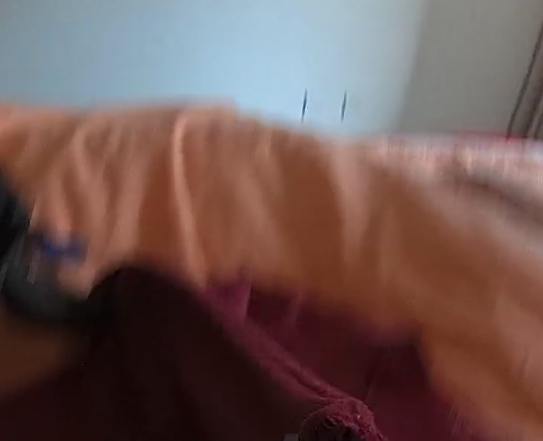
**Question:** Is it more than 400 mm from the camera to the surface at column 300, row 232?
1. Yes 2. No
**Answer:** 1

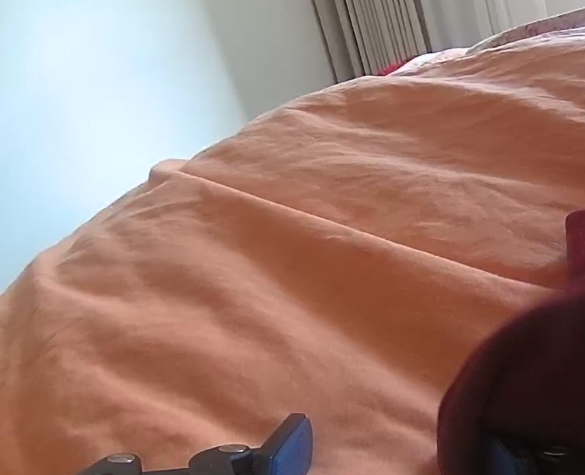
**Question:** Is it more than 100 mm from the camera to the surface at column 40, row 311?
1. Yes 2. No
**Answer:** 1

